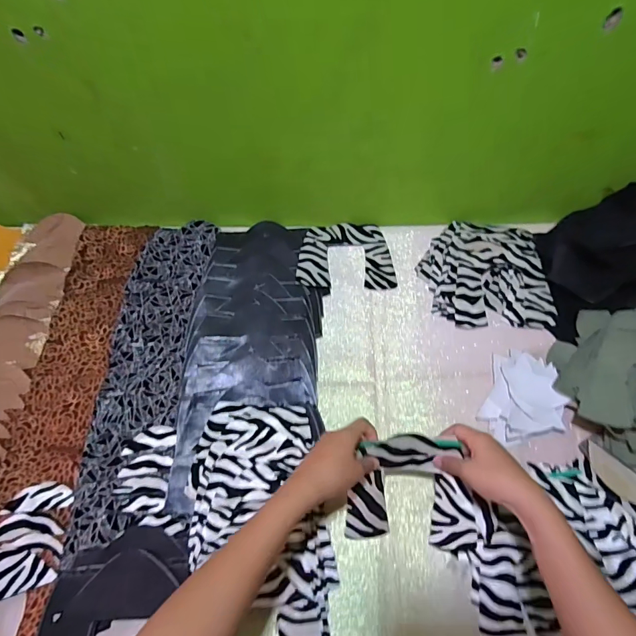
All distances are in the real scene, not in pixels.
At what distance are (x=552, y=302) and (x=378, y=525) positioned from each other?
1.346 feet

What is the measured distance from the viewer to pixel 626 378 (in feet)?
1.623

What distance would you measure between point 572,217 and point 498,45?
0.916 feet

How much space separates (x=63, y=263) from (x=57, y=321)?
109mm

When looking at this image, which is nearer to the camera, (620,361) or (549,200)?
(620,361)

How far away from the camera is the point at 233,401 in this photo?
1.823 ft

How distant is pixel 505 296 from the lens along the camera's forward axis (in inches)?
24.27

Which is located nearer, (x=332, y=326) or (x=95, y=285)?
(x=332, y=326)

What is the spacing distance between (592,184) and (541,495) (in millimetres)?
498

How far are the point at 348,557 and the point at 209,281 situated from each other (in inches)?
16.99

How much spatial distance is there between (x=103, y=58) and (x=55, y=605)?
1.992 ft

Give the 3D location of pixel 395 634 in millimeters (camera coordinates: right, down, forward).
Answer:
(87, 354, 435)

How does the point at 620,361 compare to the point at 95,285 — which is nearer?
the point at 620,361

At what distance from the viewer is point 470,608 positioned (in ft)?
1.441

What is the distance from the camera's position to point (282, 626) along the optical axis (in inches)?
17.25

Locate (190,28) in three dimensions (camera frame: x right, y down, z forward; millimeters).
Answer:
(-133, -307, 488)

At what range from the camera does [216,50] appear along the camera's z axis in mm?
504

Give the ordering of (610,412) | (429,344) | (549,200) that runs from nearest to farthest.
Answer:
(610,412) < (429,344) < (549,200)

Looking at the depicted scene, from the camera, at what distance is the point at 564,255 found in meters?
0.622

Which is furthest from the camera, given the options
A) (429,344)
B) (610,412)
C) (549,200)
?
(549,200)

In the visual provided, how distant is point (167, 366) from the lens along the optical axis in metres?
0.603

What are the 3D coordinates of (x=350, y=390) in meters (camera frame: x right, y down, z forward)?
(0.048, 0.103, 0.581)

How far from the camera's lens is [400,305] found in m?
0.641
